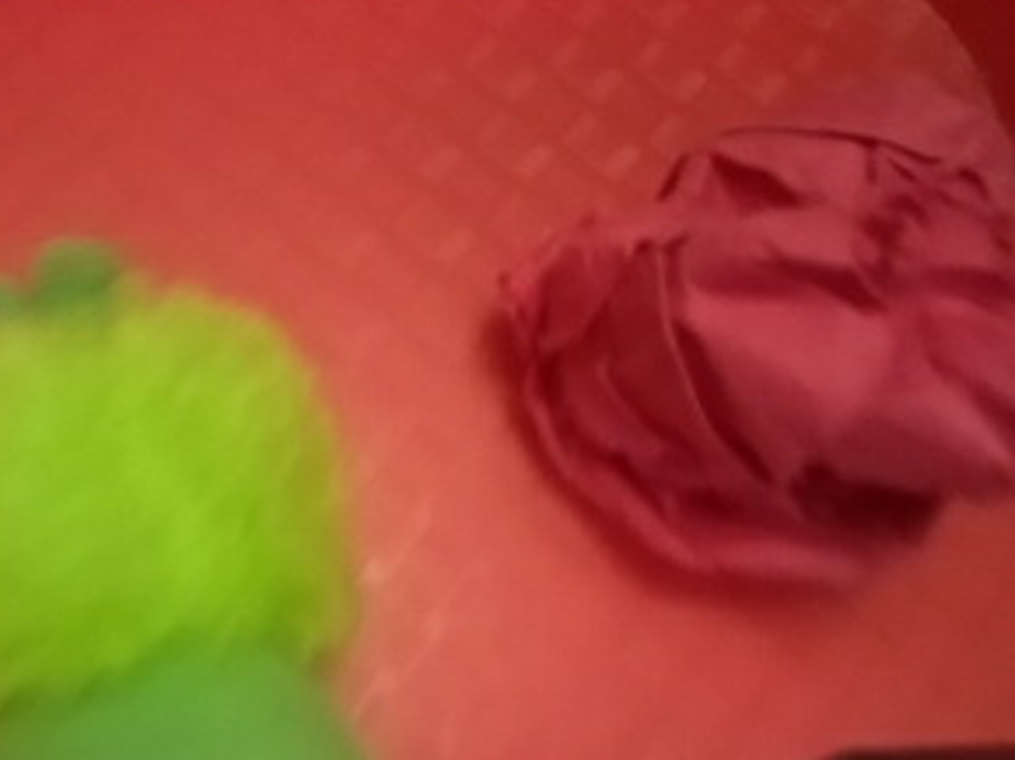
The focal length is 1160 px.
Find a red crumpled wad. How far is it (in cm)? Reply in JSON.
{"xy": [799, 348], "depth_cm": 10.1}
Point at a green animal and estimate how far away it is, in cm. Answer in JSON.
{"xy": [134, 642], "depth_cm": 8.9}
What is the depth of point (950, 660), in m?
0.13
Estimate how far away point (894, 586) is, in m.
0.13
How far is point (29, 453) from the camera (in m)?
0.09
